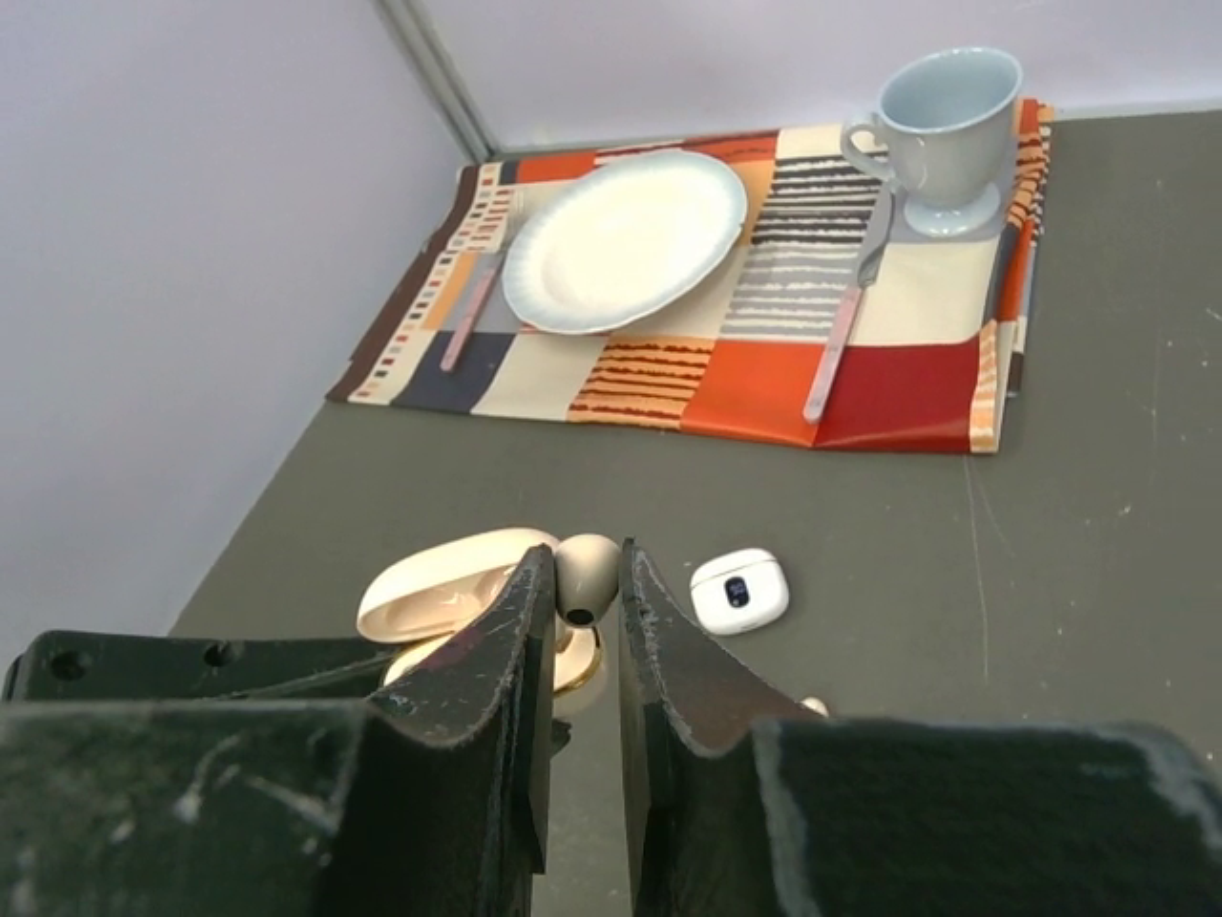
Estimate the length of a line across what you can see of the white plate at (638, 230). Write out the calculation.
True span ≈ 20.7 cm
Edges: (516, 313), (731, 170)
Span in the image = √((731 − 516)² + (313 − 170)²) = 258 px
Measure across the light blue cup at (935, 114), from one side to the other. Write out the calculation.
True span ≈ 9.5 cm
Edges: (895, 74), (995, 174)
Span in the image = √((995 − 895)² + (174 − 74)²) = 141 px
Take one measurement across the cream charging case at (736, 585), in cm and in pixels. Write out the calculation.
True span ≈ 4.4 cm
Edges: (726, 554), (751, 629)
Span in the image = √((751 − 726)² + (629 − 554)²) = 79 px
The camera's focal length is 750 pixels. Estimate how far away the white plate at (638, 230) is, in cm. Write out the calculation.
Depth = focal length × true span ÷ span in the image = 750 × 20.7 ÷ 258 = 60.2 cm
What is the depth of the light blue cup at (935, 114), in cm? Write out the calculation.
Depth = focal length × true span ÷ span in the image = 750 × 9.5 ÷ 141 = 50.5 cm
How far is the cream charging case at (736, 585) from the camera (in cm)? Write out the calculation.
Depth = focal length × true span ÷ span in the image = 750 × 4.4 ÷ 79 = 41.8 cm
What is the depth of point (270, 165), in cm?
66.5
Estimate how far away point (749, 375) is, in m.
0.524
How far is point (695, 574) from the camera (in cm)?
43.5
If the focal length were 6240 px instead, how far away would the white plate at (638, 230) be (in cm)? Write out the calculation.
Depth = focal length × true span ÷ span in the image = 6240 × 20.7 ÷ 258 = 500.7 cm
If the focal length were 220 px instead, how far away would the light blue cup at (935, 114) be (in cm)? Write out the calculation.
Depth = focal length × true span ÷ span in the image = 220 × 9.5 ÷ 141 = 14.8 cm
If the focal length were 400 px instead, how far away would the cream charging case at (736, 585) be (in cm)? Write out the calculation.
Depth = focal length × true span ÷ span in the image = 400 × 4.4 ÷ 79 = 22.3 cm
